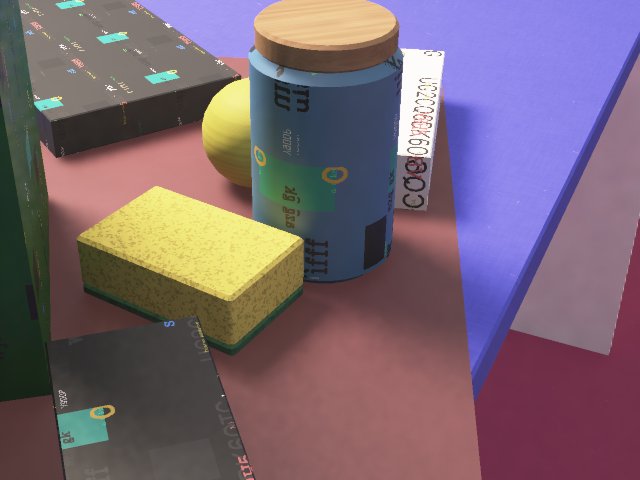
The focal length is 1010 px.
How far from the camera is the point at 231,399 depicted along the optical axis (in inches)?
19.47

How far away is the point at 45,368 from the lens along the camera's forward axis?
485 millimetres

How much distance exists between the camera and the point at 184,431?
0.37 m

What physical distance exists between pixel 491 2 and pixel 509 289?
0.48 m

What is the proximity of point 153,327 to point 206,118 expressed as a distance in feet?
0.82

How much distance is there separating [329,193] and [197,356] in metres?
0.16

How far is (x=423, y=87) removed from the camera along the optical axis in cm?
70.9

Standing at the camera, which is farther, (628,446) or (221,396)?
(628,446)

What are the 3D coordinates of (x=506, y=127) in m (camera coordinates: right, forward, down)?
(0.138, 0.749, -0.083)

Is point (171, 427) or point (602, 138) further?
point (602, 138)

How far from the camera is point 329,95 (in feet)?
1.67

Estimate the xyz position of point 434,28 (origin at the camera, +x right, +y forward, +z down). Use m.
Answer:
(0.104, 0.915, -0.191)

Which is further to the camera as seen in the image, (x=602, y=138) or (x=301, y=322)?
(x=602, y=138)

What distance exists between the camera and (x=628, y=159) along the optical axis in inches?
54.15

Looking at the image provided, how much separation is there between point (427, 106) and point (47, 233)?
263mm

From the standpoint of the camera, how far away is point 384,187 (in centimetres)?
55.5

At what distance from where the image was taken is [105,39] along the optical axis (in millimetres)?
804
